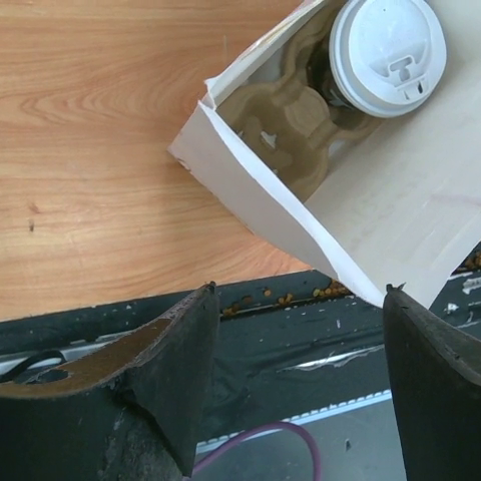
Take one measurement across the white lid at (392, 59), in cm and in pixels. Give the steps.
Physical span: about 8.6 cm
Edges: (330, 59), (446, 59)
Span in the image = 446 - 330 = 116 px
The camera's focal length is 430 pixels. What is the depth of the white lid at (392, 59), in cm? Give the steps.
Depth = focal length * physical span / span in the image = 430 * 8.6 / 116 = 31.9 cm
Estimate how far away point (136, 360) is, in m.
0.083
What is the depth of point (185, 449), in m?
0.107
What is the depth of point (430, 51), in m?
0.309
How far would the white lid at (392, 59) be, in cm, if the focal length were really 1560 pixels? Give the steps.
Depth = focal length * physical span / span in the image = 1560 * 8.6 / 116 = 115.7 cm
